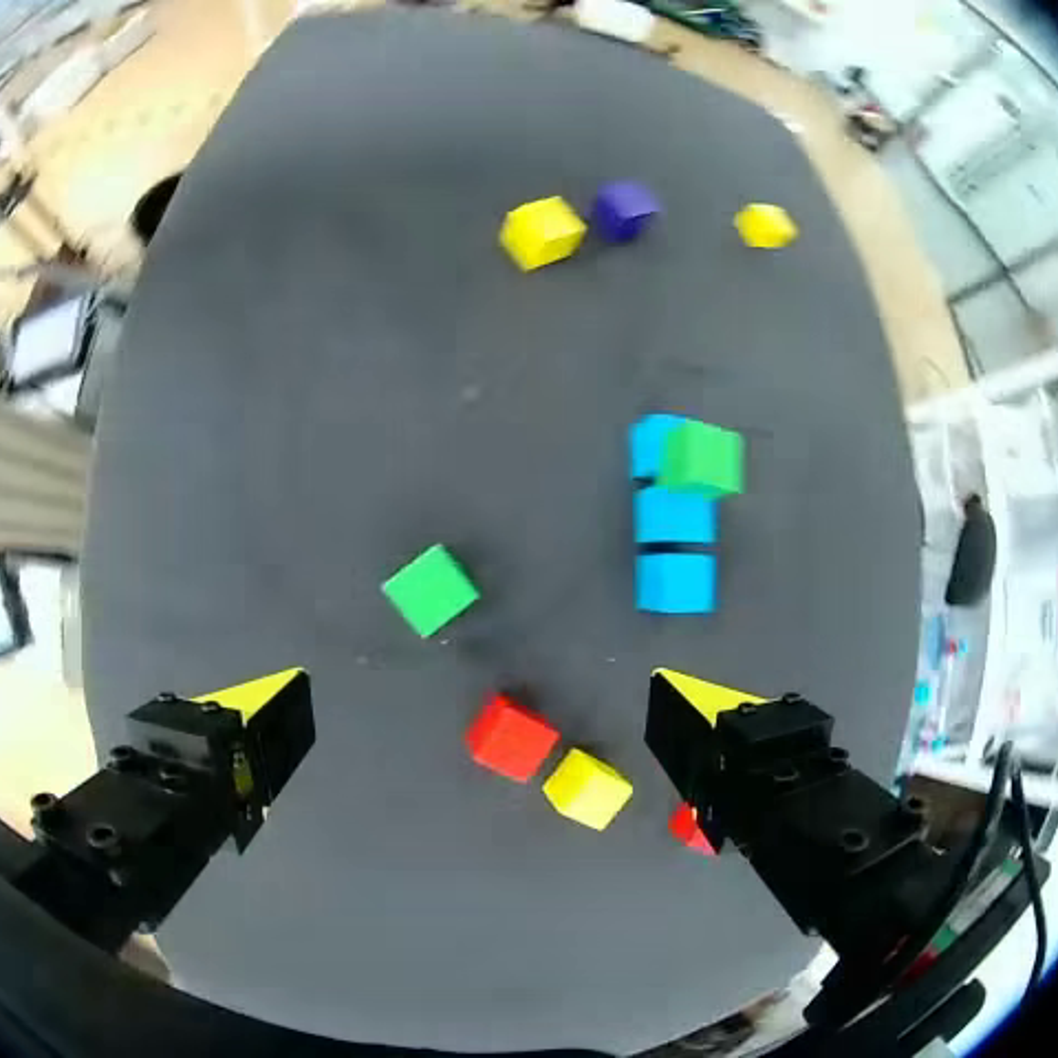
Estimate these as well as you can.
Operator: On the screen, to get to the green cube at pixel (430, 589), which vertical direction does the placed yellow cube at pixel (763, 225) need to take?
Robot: Down
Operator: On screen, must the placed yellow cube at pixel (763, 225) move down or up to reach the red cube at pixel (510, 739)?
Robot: Down
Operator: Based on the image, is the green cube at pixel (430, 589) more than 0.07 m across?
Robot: Nope
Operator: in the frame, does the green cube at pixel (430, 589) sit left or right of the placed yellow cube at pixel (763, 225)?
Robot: Left
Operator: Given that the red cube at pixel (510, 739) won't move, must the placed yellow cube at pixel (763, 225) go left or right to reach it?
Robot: Left
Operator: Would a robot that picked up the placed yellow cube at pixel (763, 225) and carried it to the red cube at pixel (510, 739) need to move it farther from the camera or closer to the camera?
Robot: Closer
